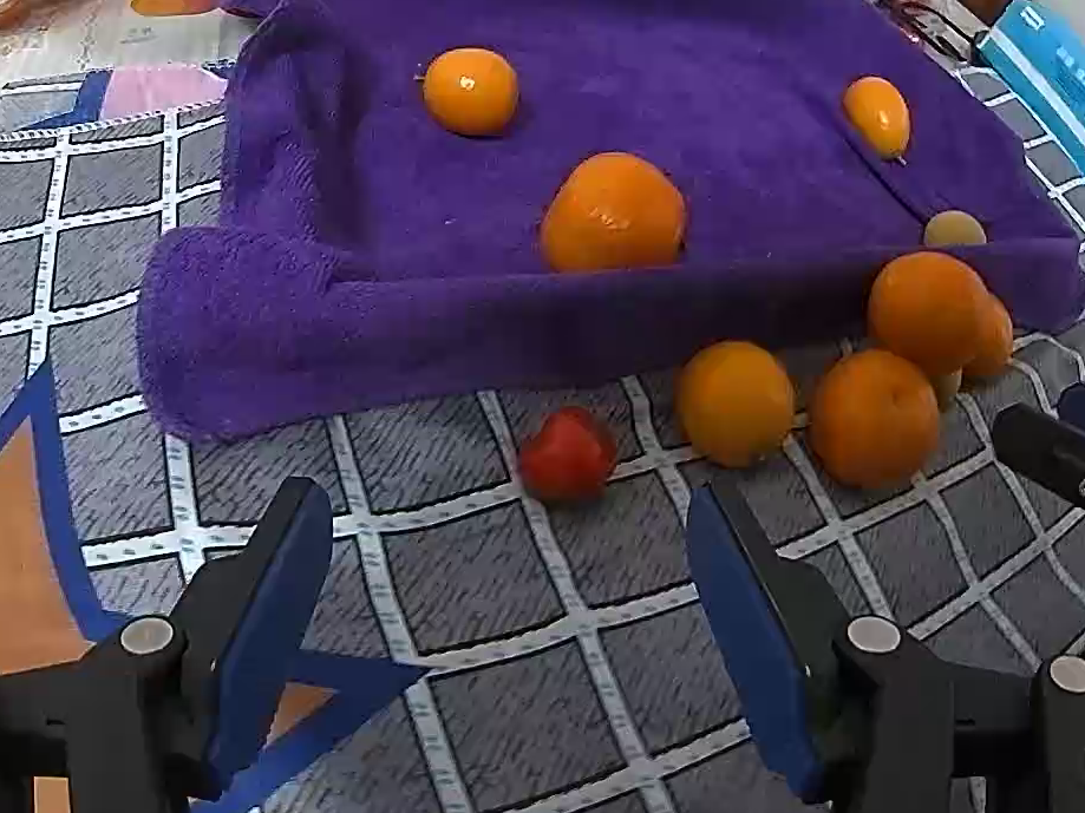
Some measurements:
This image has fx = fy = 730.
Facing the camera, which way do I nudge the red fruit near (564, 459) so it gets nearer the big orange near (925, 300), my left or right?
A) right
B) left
B
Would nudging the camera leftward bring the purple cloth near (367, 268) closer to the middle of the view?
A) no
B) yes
B
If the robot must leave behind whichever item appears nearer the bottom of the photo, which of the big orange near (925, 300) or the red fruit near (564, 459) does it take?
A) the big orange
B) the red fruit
A
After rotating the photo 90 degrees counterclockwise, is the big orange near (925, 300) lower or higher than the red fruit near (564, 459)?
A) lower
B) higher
B
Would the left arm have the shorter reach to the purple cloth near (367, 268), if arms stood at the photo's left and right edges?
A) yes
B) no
A
